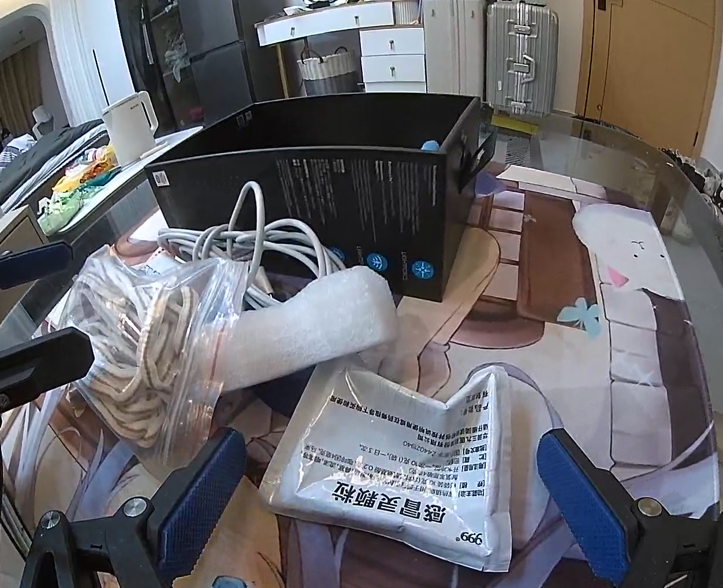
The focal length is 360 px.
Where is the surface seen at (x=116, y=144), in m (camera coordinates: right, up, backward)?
(-0.799, 0.505, -0.877)

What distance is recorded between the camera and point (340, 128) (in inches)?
9.50

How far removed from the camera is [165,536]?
57 mm

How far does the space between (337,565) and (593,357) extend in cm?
13.4

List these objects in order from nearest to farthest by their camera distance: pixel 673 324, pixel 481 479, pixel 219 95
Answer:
pixel 481 479
pixel 673 324
pixel 219 95

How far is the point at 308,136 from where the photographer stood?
0.25 metres

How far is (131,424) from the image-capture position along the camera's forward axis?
0.09 metres

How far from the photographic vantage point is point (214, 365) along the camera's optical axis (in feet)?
0.34

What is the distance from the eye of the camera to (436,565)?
0.08 m

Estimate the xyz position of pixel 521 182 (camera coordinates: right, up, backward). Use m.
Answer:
(0.126, 0.092, -0.255)

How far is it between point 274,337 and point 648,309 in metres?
0.19

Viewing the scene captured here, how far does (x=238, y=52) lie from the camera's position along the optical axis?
1.74 m

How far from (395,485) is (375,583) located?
0.03m

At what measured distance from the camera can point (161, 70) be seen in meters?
2.07

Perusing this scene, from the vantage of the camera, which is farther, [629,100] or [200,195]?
[629,100]

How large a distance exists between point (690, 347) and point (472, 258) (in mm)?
135

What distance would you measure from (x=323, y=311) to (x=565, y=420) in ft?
0.32

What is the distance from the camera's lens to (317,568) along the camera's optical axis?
0.286ft

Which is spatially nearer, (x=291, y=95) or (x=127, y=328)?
(x=127, y=328)

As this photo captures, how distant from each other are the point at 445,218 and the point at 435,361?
0.06 m

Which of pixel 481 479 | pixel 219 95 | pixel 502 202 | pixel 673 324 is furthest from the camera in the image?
pixel 219 95

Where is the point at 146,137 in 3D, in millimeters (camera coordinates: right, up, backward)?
(-714, 534, -936)

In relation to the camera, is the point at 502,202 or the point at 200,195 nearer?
the point at 200,195
